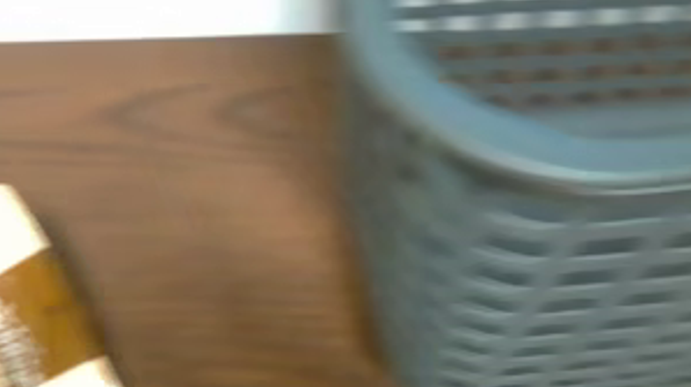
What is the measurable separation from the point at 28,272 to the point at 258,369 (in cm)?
14.8

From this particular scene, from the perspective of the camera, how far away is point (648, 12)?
55.7 centimetres

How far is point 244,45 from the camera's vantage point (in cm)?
66.5

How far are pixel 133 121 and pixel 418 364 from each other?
12.63 inches

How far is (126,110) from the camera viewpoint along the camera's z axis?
23.63 inches

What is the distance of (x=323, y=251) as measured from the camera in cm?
52.4

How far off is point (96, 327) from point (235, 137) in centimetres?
19.0

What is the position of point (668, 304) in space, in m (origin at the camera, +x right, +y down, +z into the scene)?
(0.138, 0.048, 0.331)

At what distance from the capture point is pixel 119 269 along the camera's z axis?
49.9 centimetres

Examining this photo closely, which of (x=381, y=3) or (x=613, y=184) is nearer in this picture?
(x=613, y=184)

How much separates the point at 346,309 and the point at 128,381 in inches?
5.72

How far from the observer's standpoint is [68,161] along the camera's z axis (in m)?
0.56

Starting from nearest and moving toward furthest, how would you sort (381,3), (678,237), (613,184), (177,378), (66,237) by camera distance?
(613,184) < (381,3) < (678,237) < (177,378) < (66,237)

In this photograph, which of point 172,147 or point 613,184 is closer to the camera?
point 613,184

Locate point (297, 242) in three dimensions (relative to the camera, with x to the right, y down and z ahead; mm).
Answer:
(-34, 34, 528)

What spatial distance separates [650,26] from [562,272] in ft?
1.13

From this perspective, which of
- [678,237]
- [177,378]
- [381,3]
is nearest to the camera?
[381,3]

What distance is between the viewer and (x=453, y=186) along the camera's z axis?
25.9 cm

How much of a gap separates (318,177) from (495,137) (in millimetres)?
360

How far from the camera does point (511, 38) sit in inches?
21.58

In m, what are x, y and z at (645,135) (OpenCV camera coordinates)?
(0.229, -0.044, 0.593)

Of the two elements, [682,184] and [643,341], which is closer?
[682,184]

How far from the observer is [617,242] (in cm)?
27.7
